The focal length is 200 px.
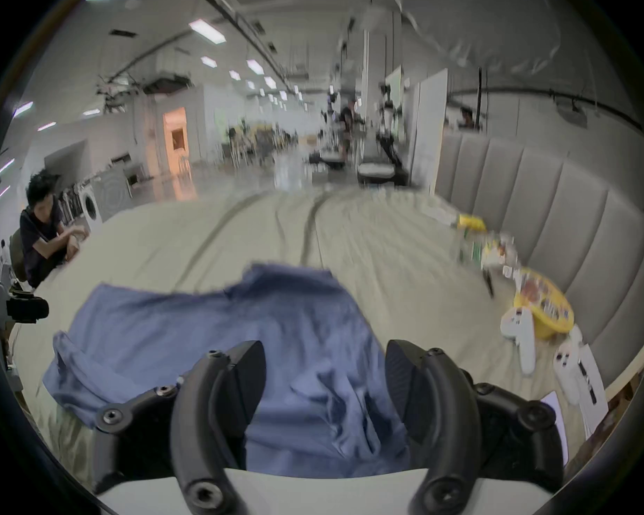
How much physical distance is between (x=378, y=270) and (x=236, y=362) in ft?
1.168

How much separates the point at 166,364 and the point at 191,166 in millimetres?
7602

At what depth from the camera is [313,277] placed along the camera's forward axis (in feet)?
1.104

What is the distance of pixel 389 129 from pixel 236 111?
232.26 inches

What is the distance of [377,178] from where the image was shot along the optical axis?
2450 millimetres

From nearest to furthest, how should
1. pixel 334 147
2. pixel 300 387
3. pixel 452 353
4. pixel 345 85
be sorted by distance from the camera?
pixel 300 387
pixel 452 353
pixel 334 147
pixel 345 85

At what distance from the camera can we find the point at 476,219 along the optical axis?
56.0cm

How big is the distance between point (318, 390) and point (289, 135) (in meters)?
6.881

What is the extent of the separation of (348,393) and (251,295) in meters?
0.210

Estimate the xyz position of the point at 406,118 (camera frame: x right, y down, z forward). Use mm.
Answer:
(1570, -2615, 2902)

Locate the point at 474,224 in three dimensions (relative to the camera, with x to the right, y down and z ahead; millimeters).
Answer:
(530, -116, 551)

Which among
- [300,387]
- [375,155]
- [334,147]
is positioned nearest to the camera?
[300,387]

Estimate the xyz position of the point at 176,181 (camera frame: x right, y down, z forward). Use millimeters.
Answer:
(-3909, -2028, 4137)

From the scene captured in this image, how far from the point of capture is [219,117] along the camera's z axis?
5.189m

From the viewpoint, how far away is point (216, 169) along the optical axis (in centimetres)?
478.9

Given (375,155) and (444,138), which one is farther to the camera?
(375,155)

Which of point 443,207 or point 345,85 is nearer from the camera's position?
point 443,207

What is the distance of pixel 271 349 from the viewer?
25.3 centimetres

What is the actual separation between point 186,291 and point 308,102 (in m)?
6.988

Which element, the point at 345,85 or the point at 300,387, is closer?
the point at 300,387

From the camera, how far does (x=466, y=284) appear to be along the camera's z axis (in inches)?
13.96

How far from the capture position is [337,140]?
11.653 ft

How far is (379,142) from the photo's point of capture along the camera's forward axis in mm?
2378
